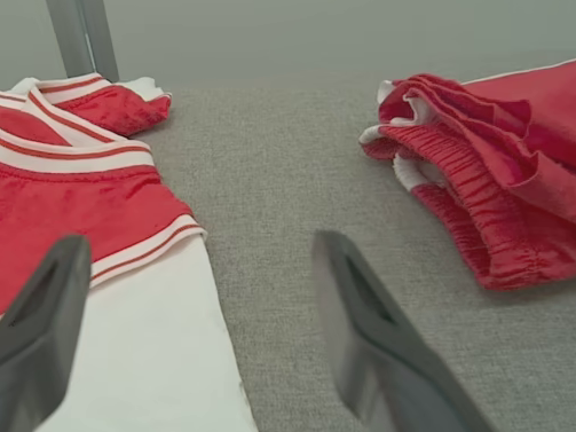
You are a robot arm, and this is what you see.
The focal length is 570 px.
- is the spot at 567,402 behind the spot at 30,387 depth-wise
A. No
B. Yes
- B
- Along the viewing direction, how far away is the spot at 284,375?
A. 0.21 m
B. 0.11 m
- A
- Estimate depth: the spot at 267,232.
A. 0.18 m
B. 0.28 m
- B
- Guess how far the spot at 553,314 is from the lens.
A. 0.11 m
B. 0.24 m
- B
- In this picture, how far from the camera is the spot at 212,101?
A. 0.41 m
B. 0.86 m
C. 0.59 m
D. 1.25 m
- A
